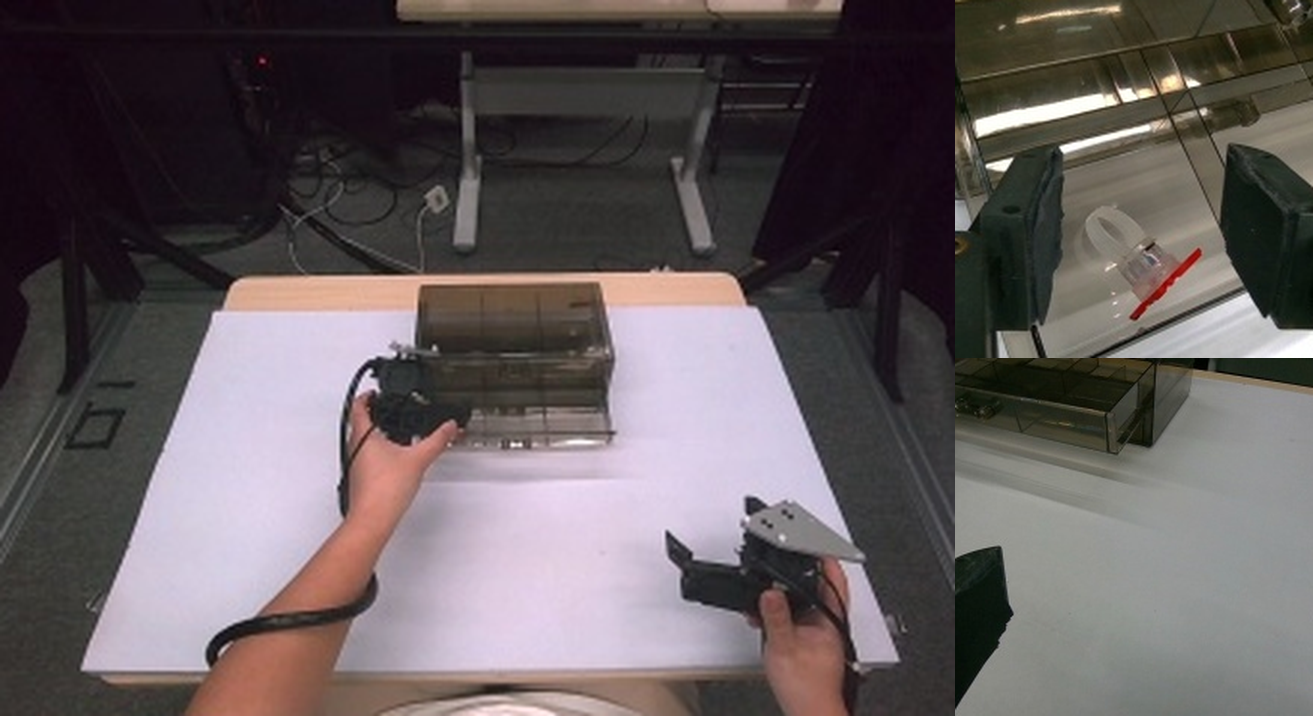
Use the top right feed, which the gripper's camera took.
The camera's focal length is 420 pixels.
does the point at 1184,331 sit closer to the lens than the point at 1029,318 does
Answer yes or no.
No.
I'd like the distance from the camera to the point at 1275,349.
~169 mm.
What is the distance between the point at 1029,318 and the point at 1254,160, measured point to point?
~59 mm.
Which of these is closer to the viewer: the point at 1275,206 or the point at 981,75?
The point at 1275,206.
